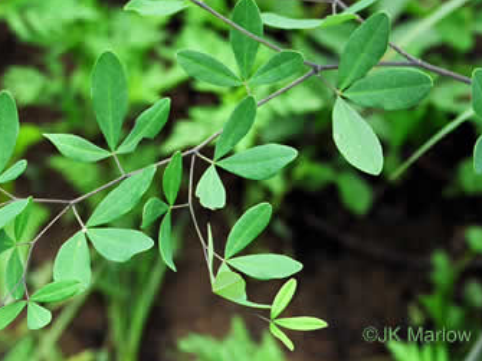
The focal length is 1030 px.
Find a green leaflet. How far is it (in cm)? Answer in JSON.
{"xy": [356, 138], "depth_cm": 38.5}
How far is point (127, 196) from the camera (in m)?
0.383
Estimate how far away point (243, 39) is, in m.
0.398
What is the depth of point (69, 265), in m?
0.382
